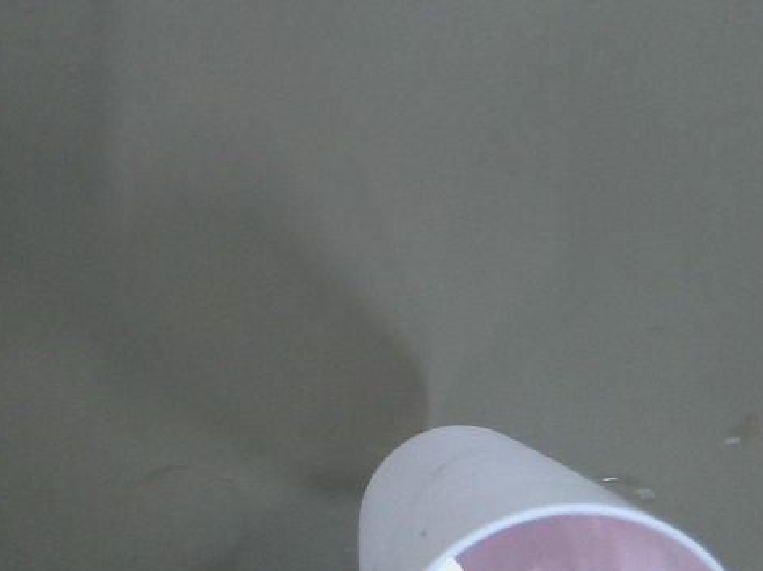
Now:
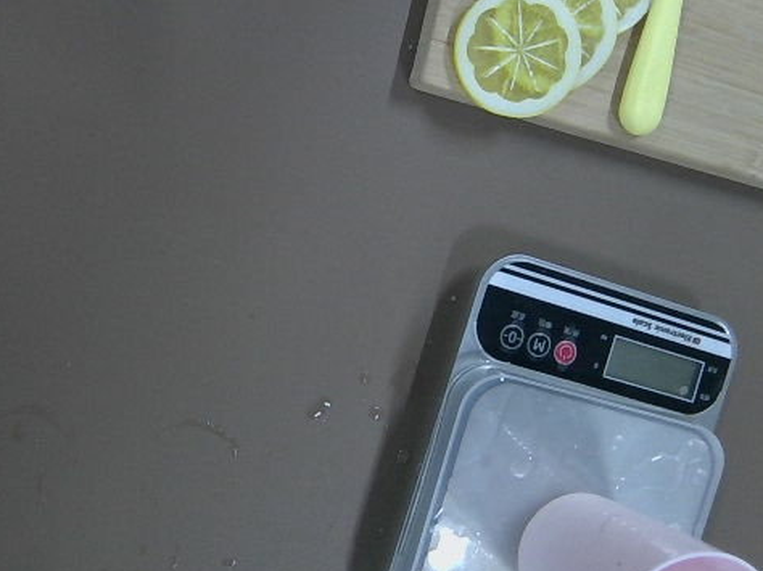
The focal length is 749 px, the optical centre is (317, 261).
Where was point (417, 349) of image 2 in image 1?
out of view
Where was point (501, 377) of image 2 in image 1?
out of view
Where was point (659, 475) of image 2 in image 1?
out of view
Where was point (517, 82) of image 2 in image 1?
out of view
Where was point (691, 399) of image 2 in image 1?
out of view
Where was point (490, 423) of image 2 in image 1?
out of view
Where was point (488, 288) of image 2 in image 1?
out of view
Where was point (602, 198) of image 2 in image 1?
out of view
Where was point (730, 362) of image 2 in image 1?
out of view
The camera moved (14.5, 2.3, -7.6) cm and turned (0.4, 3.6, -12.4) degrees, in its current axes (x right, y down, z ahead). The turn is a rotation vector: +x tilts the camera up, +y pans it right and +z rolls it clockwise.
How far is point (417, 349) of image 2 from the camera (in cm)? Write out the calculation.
Match in image 1: out of view, so can't triangulate
Estimated depth ≈ 36.4 cm
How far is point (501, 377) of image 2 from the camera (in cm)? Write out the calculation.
Match in image 1: out of view, so can't triangulate
Estimated depth ≈ 33.5 cm
